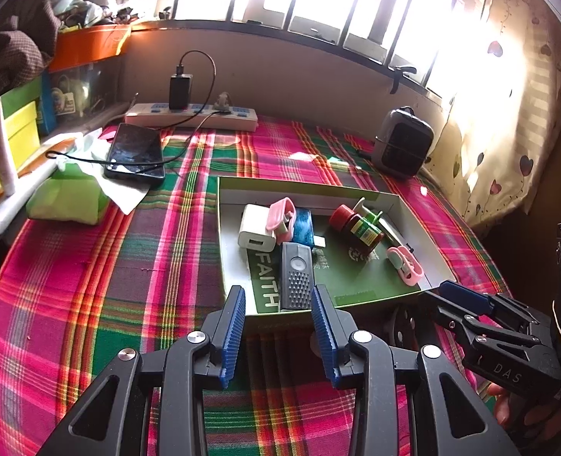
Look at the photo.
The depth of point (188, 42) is 39.6 centimetres.
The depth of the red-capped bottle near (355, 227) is 23.3 centimetres.
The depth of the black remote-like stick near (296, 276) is 17.4 centimetres.
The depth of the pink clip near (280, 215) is 20.5 centimetres.
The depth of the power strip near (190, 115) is 36.8 centimetres.
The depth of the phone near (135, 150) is 25.1 centimetres.
